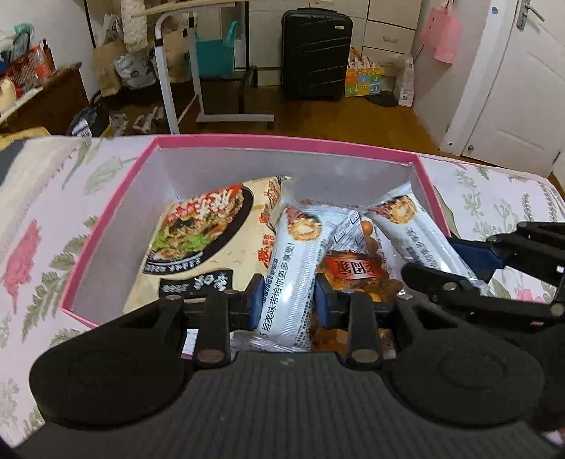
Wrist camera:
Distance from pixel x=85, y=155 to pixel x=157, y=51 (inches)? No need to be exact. 17 inches
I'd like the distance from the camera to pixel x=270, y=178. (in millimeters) 248 millimeters
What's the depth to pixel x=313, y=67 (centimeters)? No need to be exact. 125 centimeters
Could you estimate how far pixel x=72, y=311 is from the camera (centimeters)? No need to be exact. 14 centimeters
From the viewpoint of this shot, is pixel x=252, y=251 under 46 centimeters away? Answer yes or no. Yes
